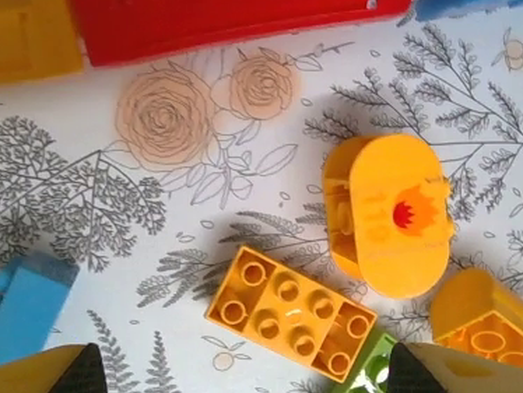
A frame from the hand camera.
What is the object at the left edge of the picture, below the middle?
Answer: A blue toy block
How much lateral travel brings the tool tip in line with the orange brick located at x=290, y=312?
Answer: right: 0.7 inches
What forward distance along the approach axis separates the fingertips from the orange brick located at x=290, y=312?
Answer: 3.8 inches
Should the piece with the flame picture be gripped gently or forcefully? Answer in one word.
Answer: Gently
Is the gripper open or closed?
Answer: The gripper is open, with its two fingers spread wide apart.
